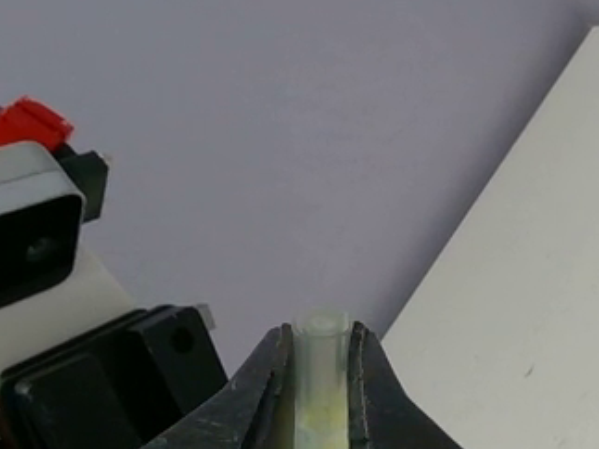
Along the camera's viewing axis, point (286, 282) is 77.7 cm out.
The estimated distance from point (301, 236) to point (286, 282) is 5.2 cm.
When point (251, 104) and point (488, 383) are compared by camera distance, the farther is point (251, 104).
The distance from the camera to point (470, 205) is 83.7 cm.
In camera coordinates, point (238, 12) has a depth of 72.2 cm.
